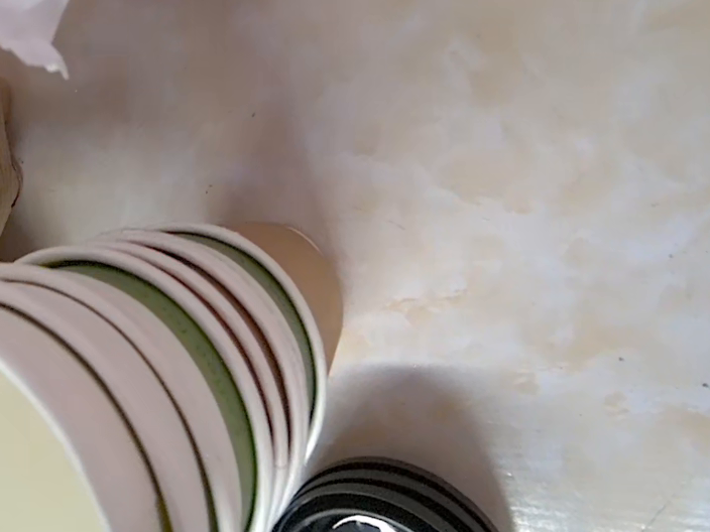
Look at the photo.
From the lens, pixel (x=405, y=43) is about 28.2 centimetres away.
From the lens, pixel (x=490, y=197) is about 28.8 centimetres away.
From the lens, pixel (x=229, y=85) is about 29.2 centimetres away.
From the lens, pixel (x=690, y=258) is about 28.4 centimetres away.
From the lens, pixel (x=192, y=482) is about 10.9 centimetres away.
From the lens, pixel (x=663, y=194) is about 28.1 centimetres away.
